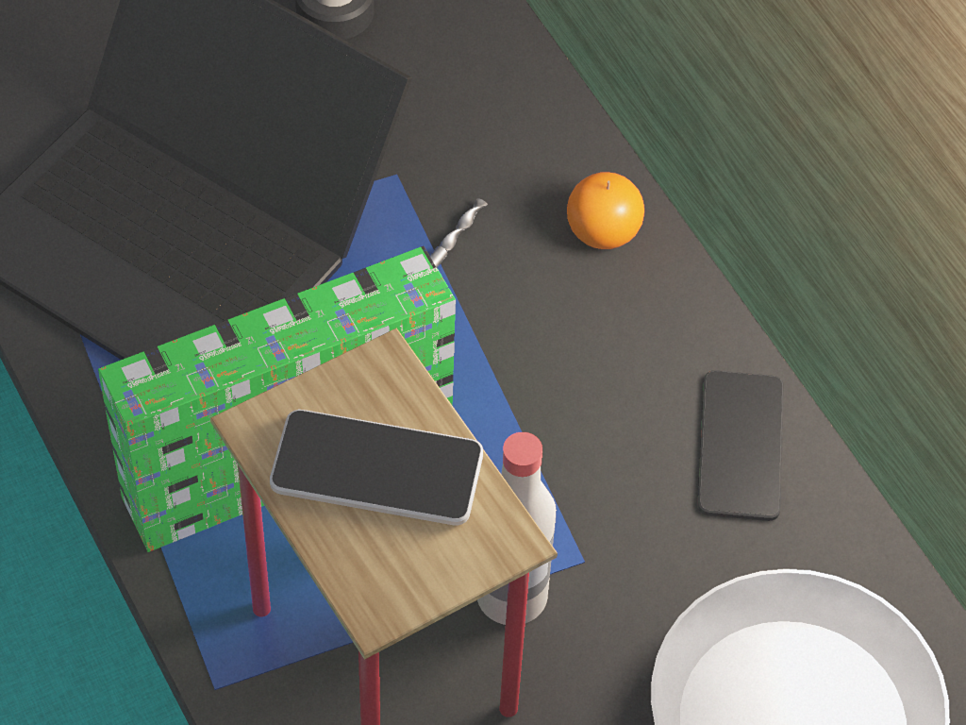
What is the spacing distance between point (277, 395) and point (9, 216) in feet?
1.736

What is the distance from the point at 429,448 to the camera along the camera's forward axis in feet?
6.004

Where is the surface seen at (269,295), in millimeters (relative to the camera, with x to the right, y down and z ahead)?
(-193, -61, 2239)

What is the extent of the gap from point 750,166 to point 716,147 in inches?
2.86

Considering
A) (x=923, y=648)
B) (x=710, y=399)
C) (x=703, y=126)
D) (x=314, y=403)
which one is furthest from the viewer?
(x=703, y=126)

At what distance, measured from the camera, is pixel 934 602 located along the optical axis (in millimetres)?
2097

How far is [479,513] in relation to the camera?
5.939 feet

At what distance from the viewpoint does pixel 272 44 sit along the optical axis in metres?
2.242

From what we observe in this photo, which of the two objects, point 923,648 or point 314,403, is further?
point 923,648

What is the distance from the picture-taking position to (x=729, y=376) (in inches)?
87.04

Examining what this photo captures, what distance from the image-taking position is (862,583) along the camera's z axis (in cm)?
210.6

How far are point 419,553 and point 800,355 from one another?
3.357 ft

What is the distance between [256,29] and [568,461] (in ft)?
1.589

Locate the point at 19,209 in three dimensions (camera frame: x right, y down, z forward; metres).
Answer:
(-0.427, -0.141, 2.287)

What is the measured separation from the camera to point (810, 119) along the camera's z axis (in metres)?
2.475

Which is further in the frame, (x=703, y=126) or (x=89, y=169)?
(x=703, y=126)

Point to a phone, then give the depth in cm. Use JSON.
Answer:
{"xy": [376, 466], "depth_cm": 182.0}

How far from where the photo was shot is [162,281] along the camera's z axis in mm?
2244
